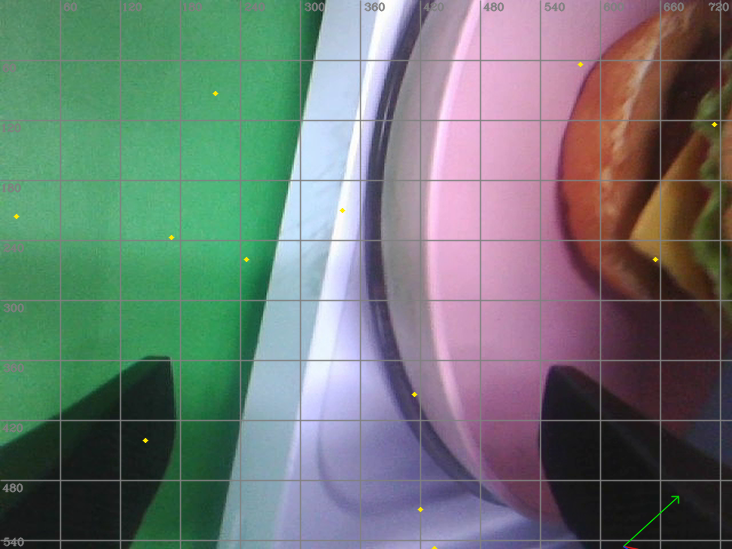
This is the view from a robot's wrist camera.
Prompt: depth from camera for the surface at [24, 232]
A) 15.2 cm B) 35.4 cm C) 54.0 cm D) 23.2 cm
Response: A

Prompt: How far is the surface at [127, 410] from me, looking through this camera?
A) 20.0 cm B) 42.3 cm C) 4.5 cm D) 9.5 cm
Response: D

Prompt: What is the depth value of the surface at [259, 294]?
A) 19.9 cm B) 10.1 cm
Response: A

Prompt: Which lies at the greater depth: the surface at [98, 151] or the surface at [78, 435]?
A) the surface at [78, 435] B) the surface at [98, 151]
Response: B

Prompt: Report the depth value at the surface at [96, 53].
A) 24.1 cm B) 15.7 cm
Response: B

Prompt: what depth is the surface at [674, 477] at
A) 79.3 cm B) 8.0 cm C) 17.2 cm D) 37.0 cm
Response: B

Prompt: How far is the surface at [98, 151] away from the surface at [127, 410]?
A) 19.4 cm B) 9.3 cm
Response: B

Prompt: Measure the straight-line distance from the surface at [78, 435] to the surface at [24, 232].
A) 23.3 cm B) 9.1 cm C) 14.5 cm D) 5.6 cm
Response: B

